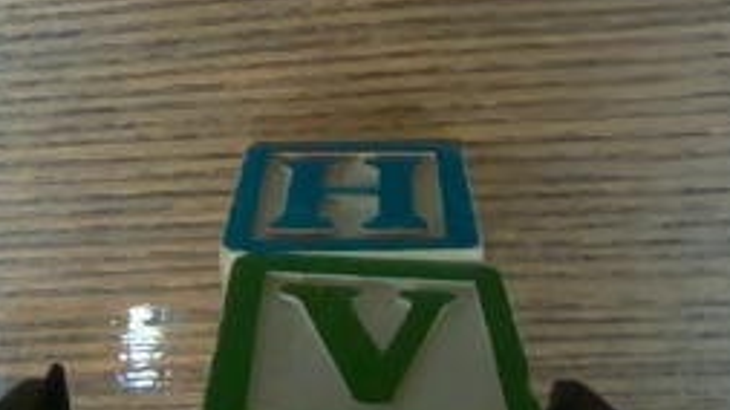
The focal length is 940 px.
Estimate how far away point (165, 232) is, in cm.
13.9
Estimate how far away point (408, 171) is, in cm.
11.6
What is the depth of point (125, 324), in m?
0.145
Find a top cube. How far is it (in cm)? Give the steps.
Location: (333, 197)
Edges: (232, 211), (468, 193)
Size in the image = √((468 - 232)² + (211 - 193)²) = 237 px
True size ≈ 2.8 cm
Depth = focal length · true size / size in the image = 940 · 2.8 / 237 = 11.1 cm
